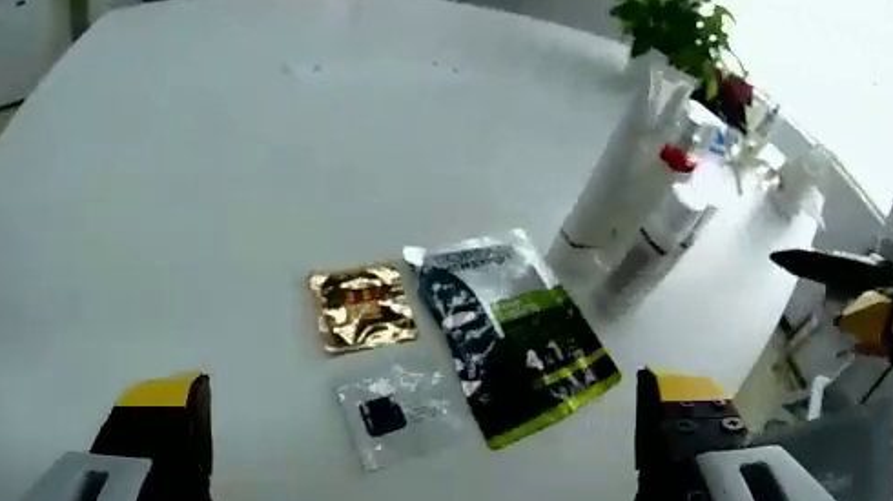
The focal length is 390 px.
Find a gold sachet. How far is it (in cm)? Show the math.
Pixel: (359, 306)
Opposite edges: (319, 314), (409, 298)
Apparent span = √((409 - 319)² + (314 - 298)²) = 91 px
Actual span ≈ 6.2 cm
Depth = focal length × actual span / apparent span = 390 × 6.2 / 91 = 26.6 cm
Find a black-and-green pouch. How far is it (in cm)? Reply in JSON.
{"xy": [520, 339], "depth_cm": 25.0}
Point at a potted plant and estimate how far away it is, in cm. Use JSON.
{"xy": [680, 20], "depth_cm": 68.3}
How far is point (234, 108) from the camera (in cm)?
39.7
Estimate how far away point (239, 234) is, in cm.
27.3
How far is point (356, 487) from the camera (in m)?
0.16
